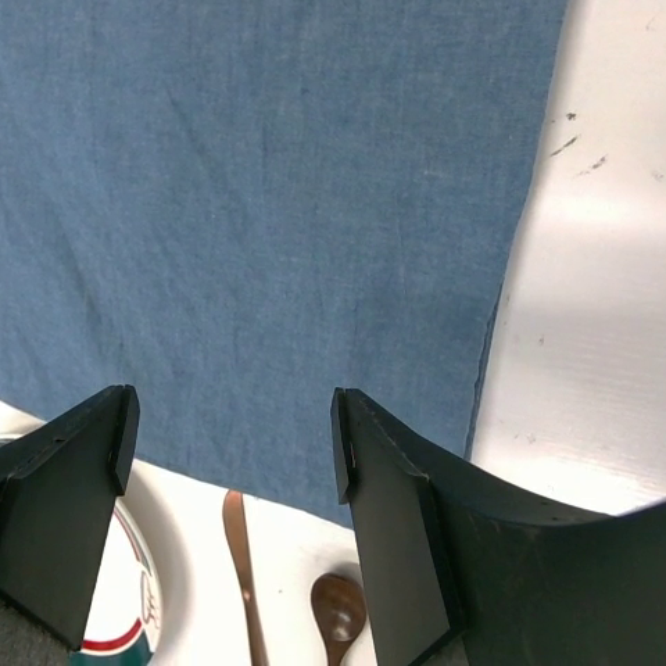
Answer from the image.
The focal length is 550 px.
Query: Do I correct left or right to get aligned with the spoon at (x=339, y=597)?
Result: right
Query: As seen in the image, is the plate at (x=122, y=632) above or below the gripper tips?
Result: below
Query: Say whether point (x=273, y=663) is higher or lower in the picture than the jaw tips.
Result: lower
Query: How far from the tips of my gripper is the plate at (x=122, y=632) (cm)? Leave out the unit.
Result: 32.9
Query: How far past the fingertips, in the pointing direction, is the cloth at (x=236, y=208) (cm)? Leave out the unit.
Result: 14.5
